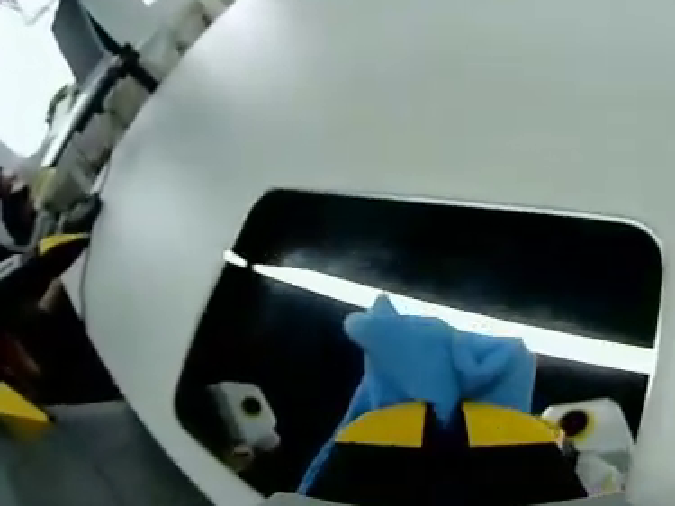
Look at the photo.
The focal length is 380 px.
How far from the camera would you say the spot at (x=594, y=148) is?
Depth: 13.8 centimetres.
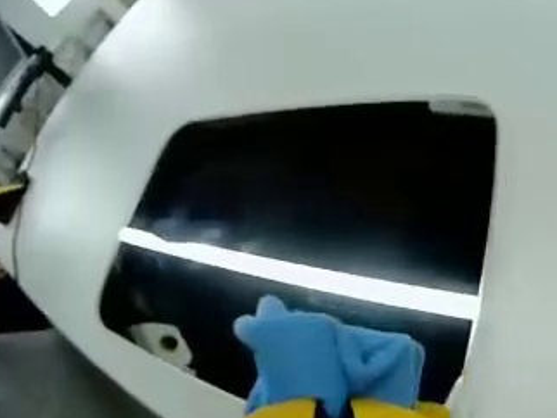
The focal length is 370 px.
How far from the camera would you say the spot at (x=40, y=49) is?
Depth: 80.0 centimetres.
